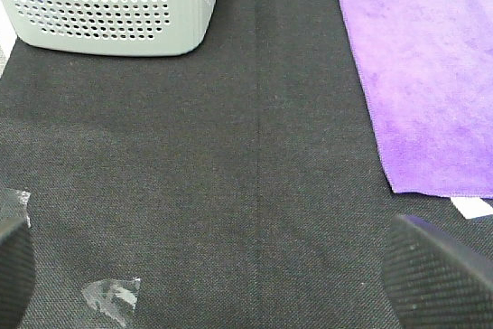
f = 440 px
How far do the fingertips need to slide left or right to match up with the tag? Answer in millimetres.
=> 221 millimetres to the right
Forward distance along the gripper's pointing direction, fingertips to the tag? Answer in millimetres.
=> Approximately 221 millimetres
